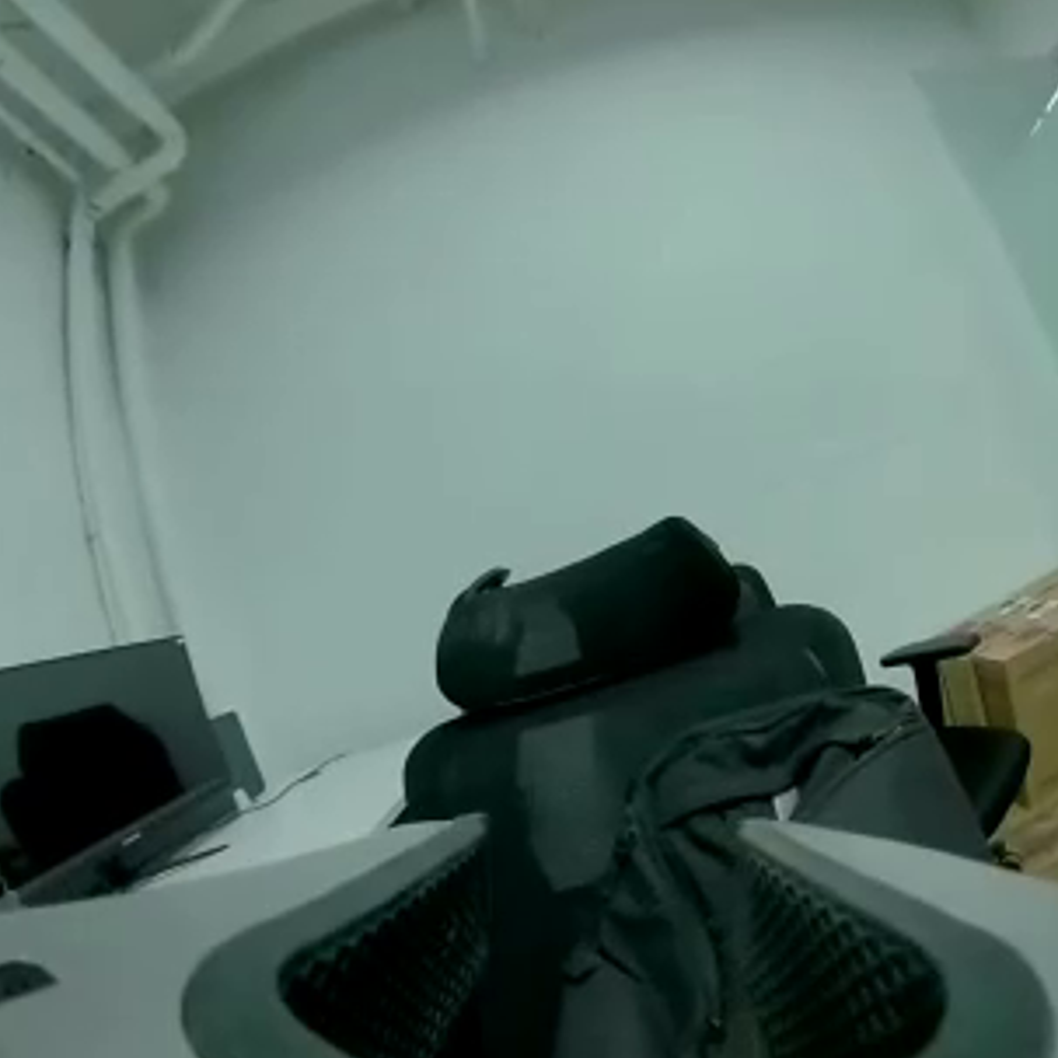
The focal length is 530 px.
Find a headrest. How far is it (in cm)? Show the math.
Pixel: (651, 602)
Edge pixels: (438, 659), (730, 573)
Apparent span = √((730 - 438)² + (659 - 573)²) = 304 px
Physical span ≈ 36.9 cm
Distance = focal length × physical span / apparent span = 530 × 36.9 / 304 = 64.3 cm
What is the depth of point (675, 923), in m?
0.424
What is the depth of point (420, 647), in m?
1.606
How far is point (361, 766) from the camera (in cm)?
135.4
